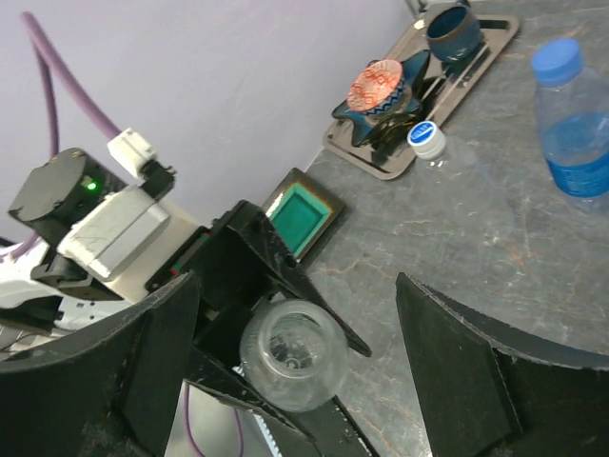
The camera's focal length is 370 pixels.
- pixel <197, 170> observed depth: 30.6 inches
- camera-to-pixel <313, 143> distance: 34.4 inches
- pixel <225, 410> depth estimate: 25.9 inches
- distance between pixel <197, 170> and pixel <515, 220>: 23.1 inches
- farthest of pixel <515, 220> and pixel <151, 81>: pixel <151, 81>
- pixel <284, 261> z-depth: 9.3 inches
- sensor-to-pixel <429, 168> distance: 15.2 inches
